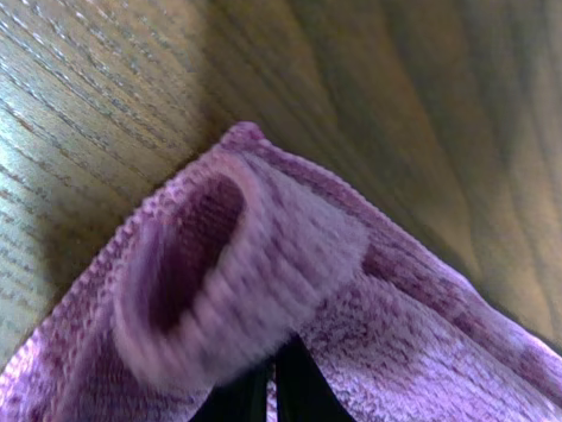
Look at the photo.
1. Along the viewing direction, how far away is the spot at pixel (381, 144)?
approx. 9.5 centimeters
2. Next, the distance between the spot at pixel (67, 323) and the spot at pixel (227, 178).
approx. 4.4 centimeters
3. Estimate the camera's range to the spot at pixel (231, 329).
approx. 7.9 centimeters
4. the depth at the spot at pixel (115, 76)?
approx. 6.6 centimeters
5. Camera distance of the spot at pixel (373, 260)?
approx. 10.7 centimeters
